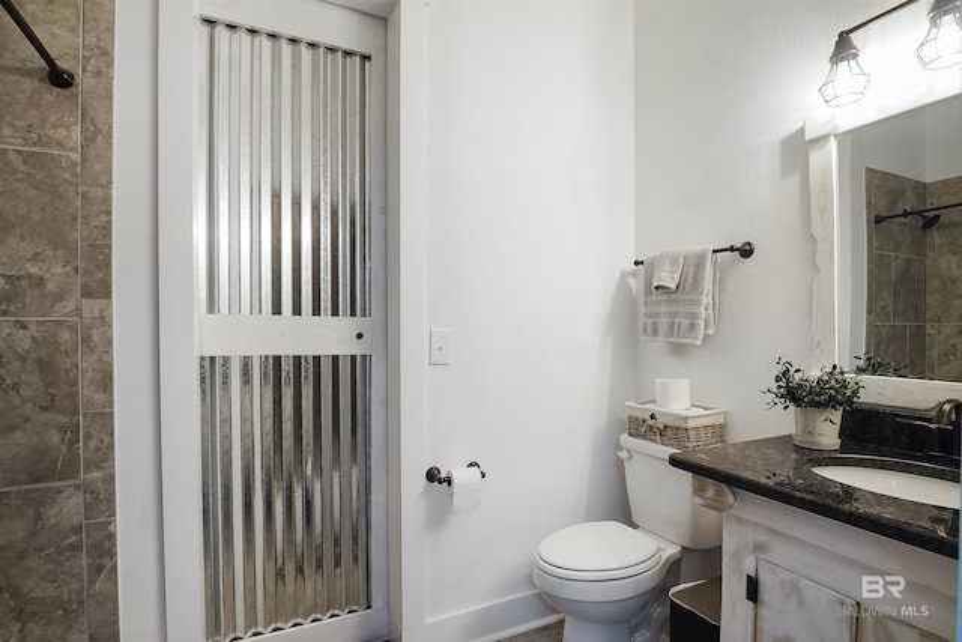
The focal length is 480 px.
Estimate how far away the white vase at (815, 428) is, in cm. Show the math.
Endpoints: (794, 428), (840, 428)
Real size ≈ 12.0 cm
Size in the image = 840 − 794 = 46 px
Distance from the camera = focal length × real size ÷ size in the image = 480 × 12.0 ÷ 46 = 125.2 cm
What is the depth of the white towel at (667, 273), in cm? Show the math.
Endpoints: (665, 251), (664, 293)
Real size ≈ 16.1 cm
Size in the image = √((665 − 664)² + (293 − 251)²) = 42 px
Distance from the camera = focal length × real size ÷ size in the image = 480 × 16.1 ÷ 42 = 184.0 cm
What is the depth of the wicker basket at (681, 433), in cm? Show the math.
Endpoints: (626, 427), (724, 436)
Real size ≈ 35.0 cm
Size in the image = √((724 − 626)² + (436 − 427)²) = 98 px
Distance from the camera = focal length × real size ÷ size in the image = 480 × 35.0 ÷ 98 = 171.4 cm
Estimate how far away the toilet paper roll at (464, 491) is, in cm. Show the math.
Endpoints: (466, 466), (466, 510)
Real size ≈ 15.5 cm
Size in the image = 510 − 466 = 44 px
Distance from the camera = focal length × real size ÷ size in the image = 480 × 15.5 ÷ 44 = 169.1 cm
